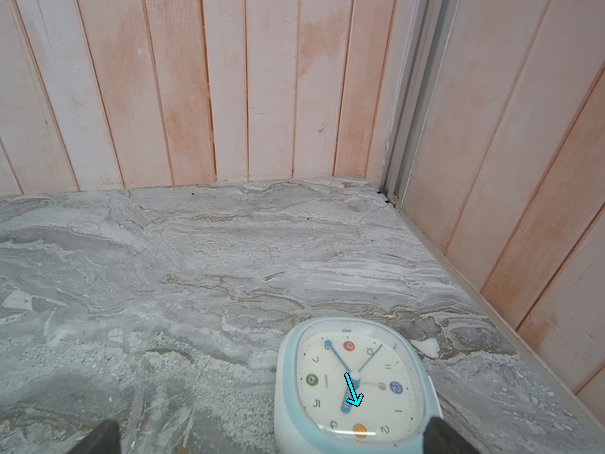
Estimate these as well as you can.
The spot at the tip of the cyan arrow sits 17 cm from the camera.
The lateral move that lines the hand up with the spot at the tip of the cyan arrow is 5 cm right.
